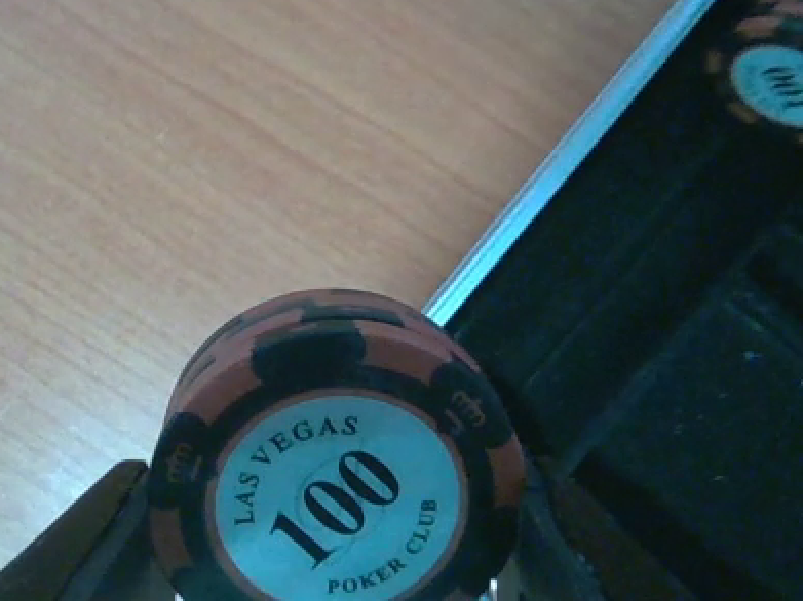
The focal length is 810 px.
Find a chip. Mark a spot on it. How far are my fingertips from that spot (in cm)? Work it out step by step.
Where the fingertips would meet: pixel (332, 499), depth ≈ 9.5 cm
Chip: pixel (337, 472), depth ≈ 8.2 cm
Ahead = object depth - fingertip depth = 8.2 - 9.5 = -1.3 cm
Right of the fingertips ≈ 0.0 cm
Down from the fingertips ≈ -0.7 cm
Total distance = √(ahead² + right² + down²) = √((-1.3)² + 0.0² + (-0.7)²) = 1.5 cm
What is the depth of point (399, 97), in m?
0.226
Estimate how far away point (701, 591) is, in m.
0.212
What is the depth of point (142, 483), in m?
0.082
